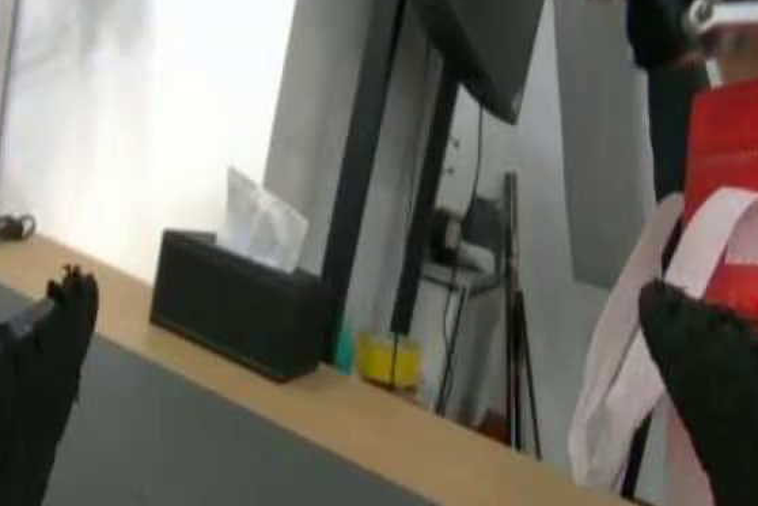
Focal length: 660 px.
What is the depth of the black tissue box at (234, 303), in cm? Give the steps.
Actual span: about 23.5 cm
Opposite edges: (156, 273), (327, 340)
Span in pixels = sqrt((327 - 156)^2 + (340 - 273)^2) = 184 px
Depth = focal length * actual span / span in pixels = 660 * 23.5 / 184 = 84.3 cm
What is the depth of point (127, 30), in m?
1.067
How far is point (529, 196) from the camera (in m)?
2.958
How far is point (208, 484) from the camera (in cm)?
50.0
